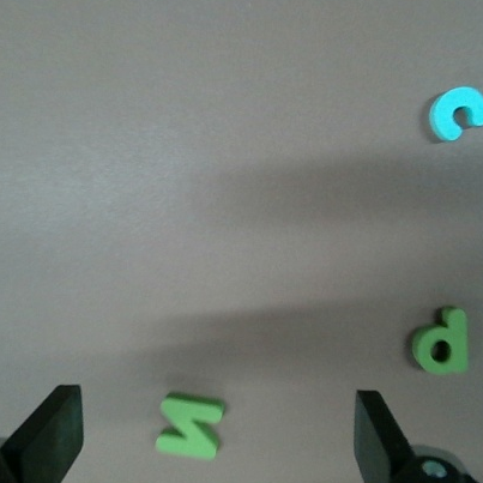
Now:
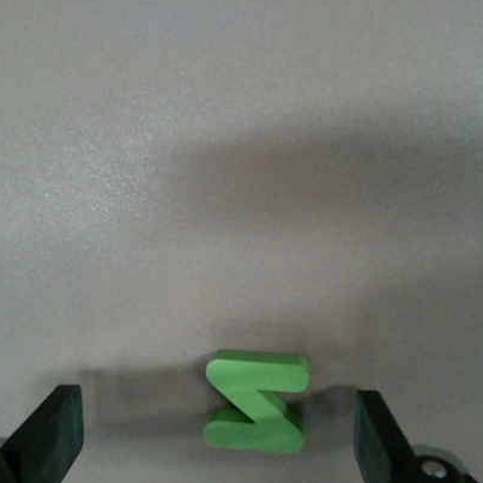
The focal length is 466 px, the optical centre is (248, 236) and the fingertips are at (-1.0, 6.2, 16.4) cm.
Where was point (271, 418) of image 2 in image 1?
[197, 438]
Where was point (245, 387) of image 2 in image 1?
[183, 417]
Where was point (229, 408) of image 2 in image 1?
[171, 429]
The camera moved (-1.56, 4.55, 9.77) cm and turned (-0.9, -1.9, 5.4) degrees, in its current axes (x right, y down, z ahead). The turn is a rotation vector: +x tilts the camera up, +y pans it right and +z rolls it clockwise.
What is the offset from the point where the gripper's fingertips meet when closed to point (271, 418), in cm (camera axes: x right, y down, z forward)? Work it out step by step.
In image 1: (197, 438)
Lens distortion: small
Without the rotation = (197, 438) rotated by (0.9, 1.9, -5.4) degrees = (232, 432)
Shift in x = 232 - 271 = -39 px
Pixels from centre = 232 - 248 = -16 px
Depth = (focal length × move right - pixels from centre × move ahead) / shift = (466 × (-1.56) - (-16) × 9.77) / (-39) = (-726.96 - (-156.32)) / (-39) = -570.64 / (-39) = 14.6 cm
Right of the camera = (x - centre x) × depth / focal length = (271 - 248) × 14.6 / 466 = 0.7 cm
Down from the camera = (y - centre y) × depth / focal length = (418 - 236) × 14.6 / 466 = 5.7 cm
Offset = (right, down, depth) - fingertips = (0.7, 5.7, 14.6) - (-1.0, 6.2, 16.4) = (1.7, -0.5, -1.8) cm
Would the fingertips close on that exact spot? yes
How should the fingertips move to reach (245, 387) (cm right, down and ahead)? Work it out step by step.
In image 1: (183, 417)
Lens distortion: small
Without the rotation = (183, 417) rotated by (0.9, 1.9, -5.4) degrees = (216, 413)
Shift in x = 216 - 245 = -29 px
Pixels from centre = 216 - 248 = -32 px
Depth = (focal length × move right - pixels from centre × move ahead) / shift = (466 × (-1.56) - (-32) × 9.77) / (-29) = (-726.96 - (-312.64)) / (-29) = -414.32 / (-29) = 14.3 cm
Right of the camera = (x - centre x) × depth / focal length = (245 - 248) × 14.3 / 466 = -0.1 cm
Down from the camera = (y - centre y) × depth / focal length = (387 - 236) × 14.3 / 466 = 4.6 cm
Offset = (right, down, depth) - fingertips = (-0.1, 4.6, 14.3) - (-1.0, 6.2, 16.4) = (0.9, -1.6, -2.1) cm
Would the fingertips close on that exact spot? maybe
